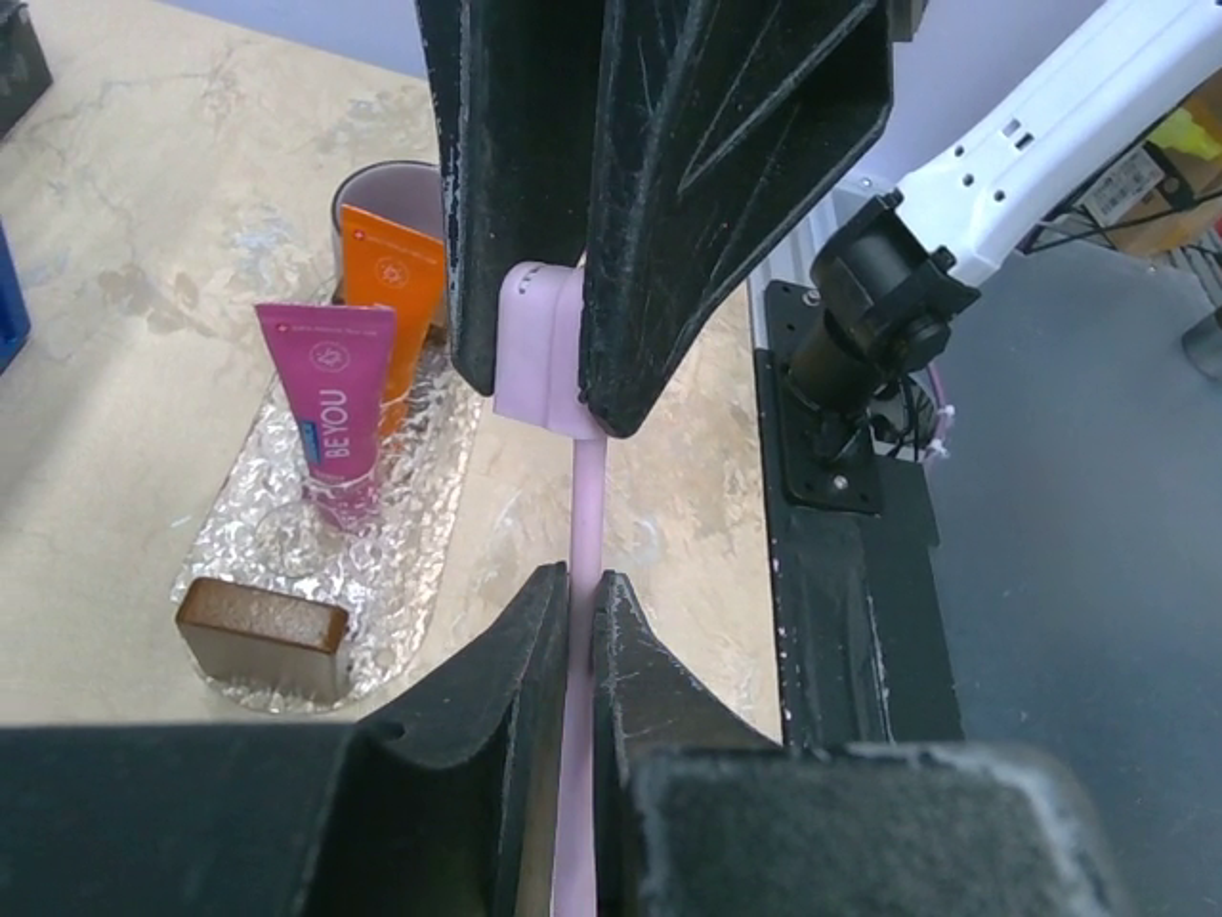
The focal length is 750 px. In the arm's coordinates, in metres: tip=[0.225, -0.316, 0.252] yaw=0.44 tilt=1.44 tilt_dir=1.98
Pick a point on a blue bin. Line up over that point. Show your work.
Blue bin: pixel (14, 319)
Going straight down, the gripper lands at: (582, 587)
Gap right in the picture ≈ -0.253 m
Gap up in the picture ≈ 0.206 m
Picture right, in the arm's axes = (cos(yaw), sin(yaw)) = (cos(0.44), sin(0.44)) = (0.905, 0.426)
Picture up, in the arm's axes = (-sin(yaw), cos(yaw)) = (-0.426, 0.905)
Move = gap right * picture right + gap up * picture up = -0.253 * (0.905, 0.426) + 0.206 * (-0.426, 0.905) = (-0.317, 0.079) m
Target = tip + move = (0.225, -0.316) + (-0.317, 0.079) = (-0.092, -0.237) m
Distance to move = sqrt((-0.317)^2 + 0.079^2) = 0.327 m
Already lined up (within 0.02 m)? 0.327 >= 0.02, so no
